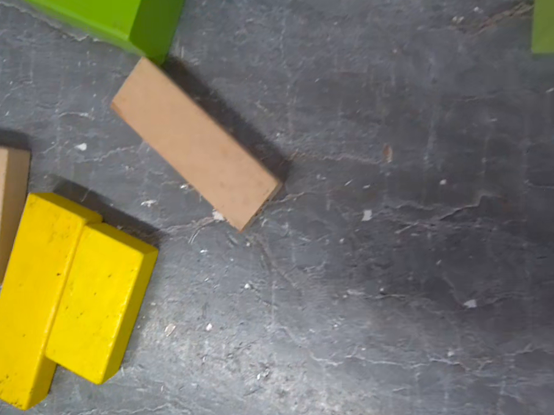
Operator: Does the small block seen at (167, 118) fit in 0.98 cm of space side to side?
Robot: no
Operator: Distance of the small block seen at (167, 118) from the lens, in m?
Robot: 0.168 m
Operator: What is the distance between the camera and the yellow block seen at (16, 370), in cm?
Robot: 18.8 cm
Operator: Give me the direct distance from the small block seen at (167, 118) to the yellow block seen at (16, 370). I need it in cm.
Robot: 12.8 cm
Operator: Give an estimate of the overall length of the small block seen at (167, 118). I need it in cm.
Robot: 7.4 cm
